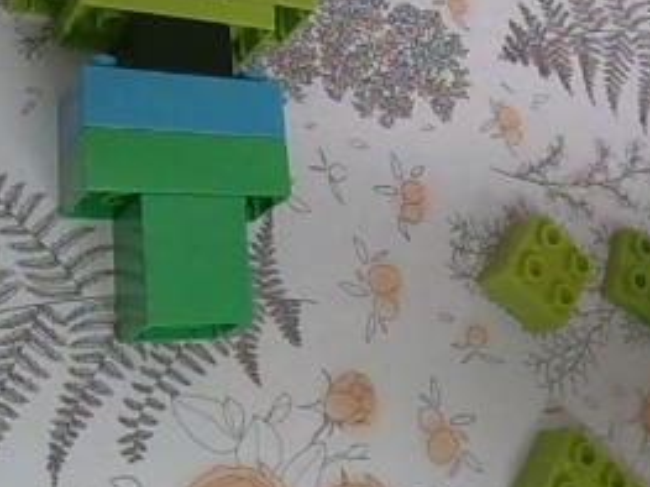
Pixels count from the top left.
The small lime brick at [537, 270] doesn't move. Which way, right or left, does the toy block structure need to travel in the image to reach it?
right
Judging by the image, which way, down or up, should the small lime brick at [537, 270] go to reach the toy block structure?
up
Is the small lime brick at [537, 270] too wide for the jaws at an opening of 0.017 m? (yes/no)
Yes.
